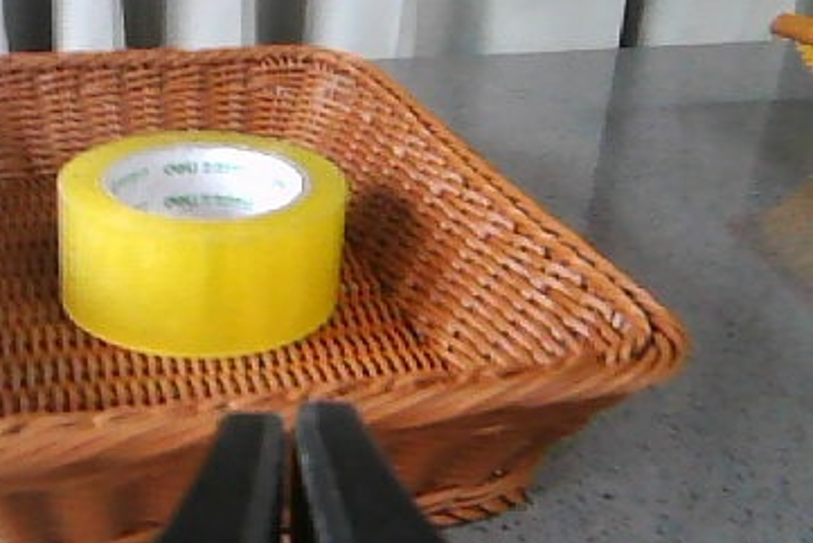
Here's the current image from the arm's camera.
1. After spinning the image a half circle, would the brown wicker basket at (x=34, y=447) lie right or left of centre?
Right.
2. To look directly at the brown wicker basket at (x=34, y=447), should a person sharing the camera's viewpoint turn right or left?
Left.
